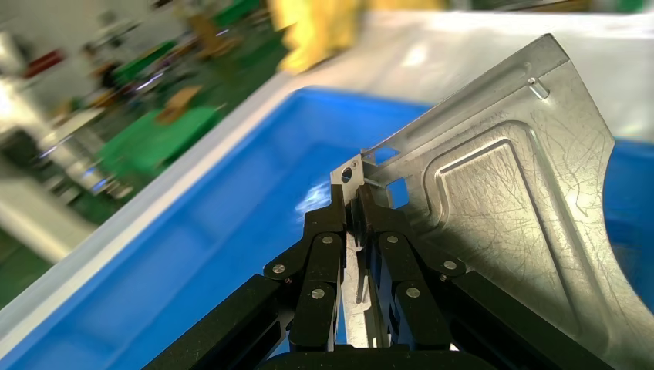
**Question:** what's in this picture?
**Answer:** a black gripper is holding a scratched sheet metal part over a blue bin, with a blurry workshop behind it.

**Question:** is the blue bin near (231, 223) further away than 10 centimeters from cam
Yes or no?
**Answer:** Yes.

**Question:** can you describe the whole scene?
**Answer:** a black two-fingered gripper grips the edge of a scratched, silver metal panel above a blue plastic bin. something yellow sits on a pale surface past the bin. the background is a blurry indoor work area with a dark green floor and green objects.

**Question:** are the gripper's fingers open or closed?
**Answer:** closed on the metal part

